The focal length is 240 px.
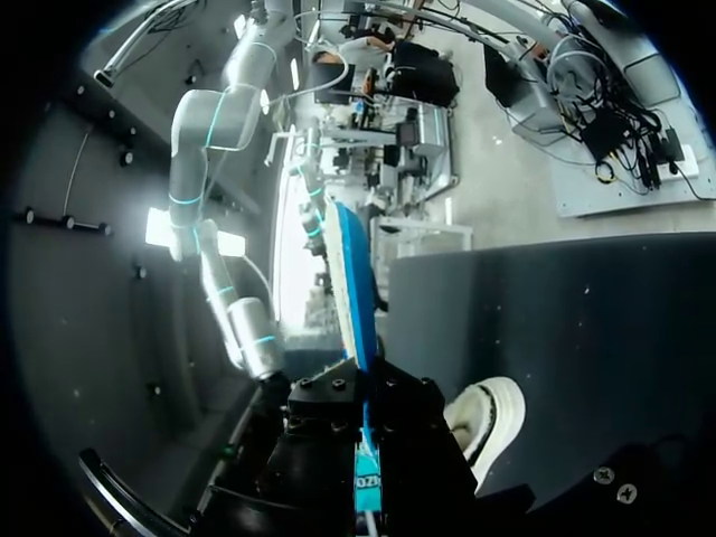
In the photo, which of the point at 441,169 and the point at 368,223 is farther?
the point at 441,169

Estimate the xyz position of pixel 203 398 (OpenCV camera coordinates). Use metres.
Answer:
(-2.731, 2.057, 2.880)

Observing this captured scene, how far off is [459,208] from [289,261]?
411.1cm

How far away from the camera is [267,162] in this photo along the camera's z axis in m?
1.780

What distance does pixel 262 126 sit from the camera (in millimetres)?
4136

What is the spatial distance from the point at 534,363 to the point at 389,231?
132.7cm

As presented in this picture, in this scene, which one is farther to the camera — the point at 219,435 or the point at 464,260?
the point at 219,435

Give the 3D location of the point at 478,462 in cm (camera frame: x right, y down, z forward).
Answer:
(13.2, 21.7, 18.8)

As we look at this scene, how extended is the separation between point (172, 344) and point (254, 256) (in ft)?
9.516

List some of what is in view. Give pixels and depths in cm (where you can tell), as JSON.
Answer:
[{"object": "insole", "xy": [352, 293]}, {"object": "shoe", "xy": [489, 420], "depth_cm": 18.0}]

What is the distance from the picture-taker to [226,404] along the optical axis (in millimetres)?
3180

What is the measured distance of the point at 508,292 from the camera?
23.9 cm

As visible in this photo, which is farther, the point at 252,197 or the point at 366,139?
the point at 252,197

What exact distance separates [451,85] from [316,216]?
1589 mm

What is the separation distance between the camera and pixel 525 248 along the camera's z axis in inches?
8.50

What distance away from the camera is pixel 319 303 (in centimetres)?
531.9

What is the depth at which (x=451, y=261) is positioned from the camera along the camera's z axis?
15.21 inches

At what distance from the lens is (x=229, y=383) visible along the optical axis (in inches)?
149.54
